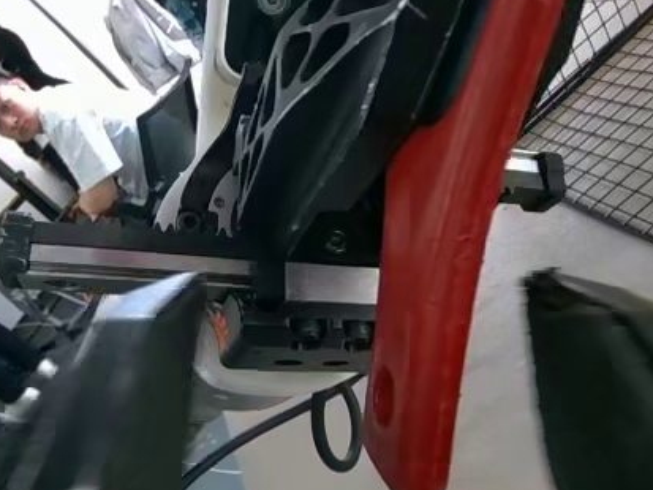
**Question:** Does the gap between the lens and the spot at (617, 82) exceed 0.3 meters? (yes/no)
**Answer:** yes

